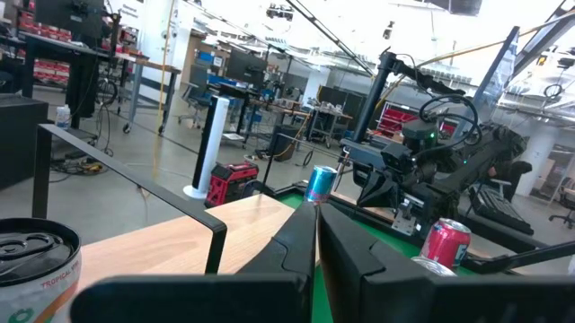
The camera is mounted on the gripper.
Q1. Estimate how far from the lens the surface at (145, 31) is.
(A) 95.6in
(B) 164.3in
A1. B

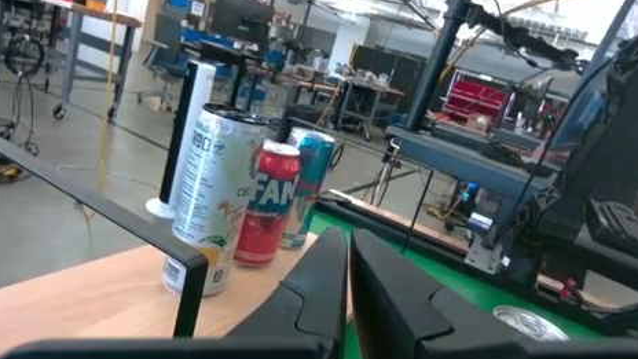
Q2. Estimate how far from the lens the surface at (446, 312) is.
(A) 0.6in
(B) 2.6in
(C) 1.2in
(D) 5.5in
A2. B

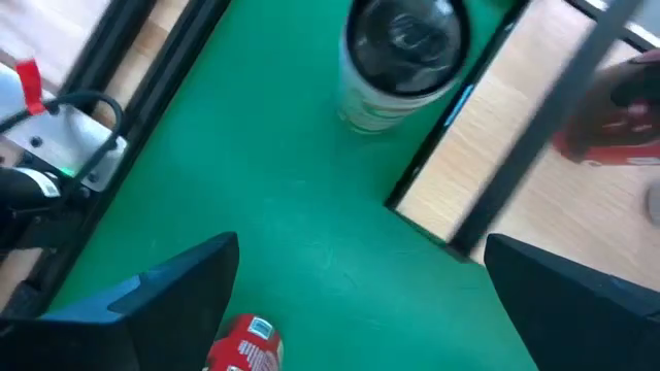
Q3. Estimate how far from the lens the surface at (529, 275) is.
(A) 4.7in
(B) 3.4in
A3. B

